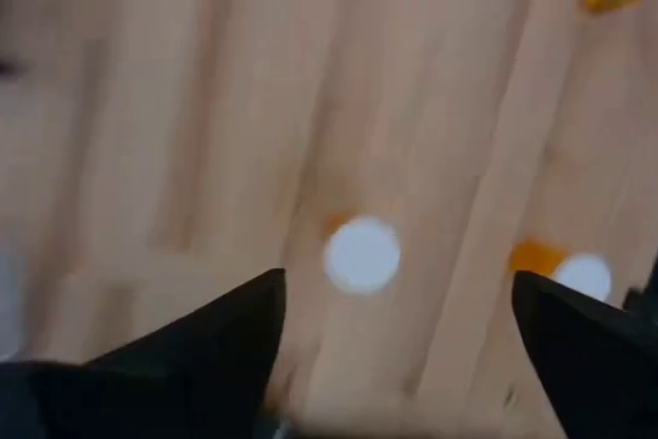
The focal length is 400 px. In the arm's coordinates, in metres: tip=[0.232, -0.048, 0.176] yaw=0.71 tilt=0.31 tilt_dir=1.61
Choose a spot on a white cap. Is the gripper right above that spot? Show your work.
White cap: pixel (362, 254)
Where the gripper would land: (347, 233)
Gap right in the image ≈ 0.009 m
Gap up in the image ≈ -0.013 m
Image right, in the arm's axes = (cos(yaw), sin(yaw)) = (cos(0.71), sin(0.71)) = (0.758, 0.652)
Image up, in the arm's axes = (-sin(yaw), cos(yaw)) = (-0.652, 0.758)
Move = gap right × image right + gap up × image up = 0.009 × (0.758, 0.652) + (-0.013) × (-0.652, 0.758) = (0.015, -0.004) m
Goal = tip + move = (0.232, -0.048) + (0.015, -0.004) = (0.247, -0.052) m
Distance to move = √(0.015² + (-0.004)²) = 0.016 m
Lined up (within 0.02 m)? 0.016 < 0.02, so yes
